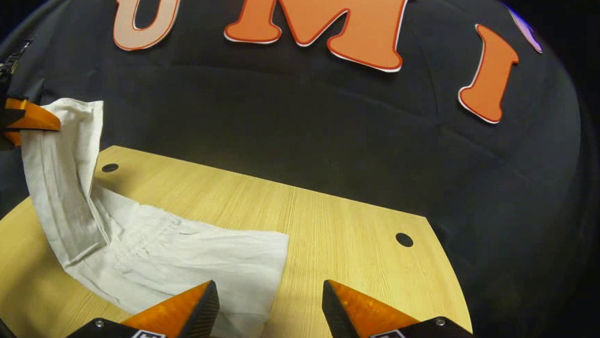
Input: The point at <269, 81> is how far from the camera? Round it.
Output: About 42 cm.
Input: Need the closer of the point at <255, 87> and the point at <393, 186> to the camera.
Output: Going with the point at <255, 87>.
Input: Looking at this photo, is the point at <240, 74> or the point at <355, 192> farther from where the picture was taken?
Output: The point at <355, 192> is farther.
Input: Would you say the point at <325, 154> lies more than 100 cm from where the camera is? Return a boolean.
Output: false
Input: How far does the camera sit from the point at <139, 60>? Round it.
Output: That's 38 cm.
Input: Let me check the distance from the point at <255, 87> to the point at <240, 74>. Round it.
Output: roughly 5 cm
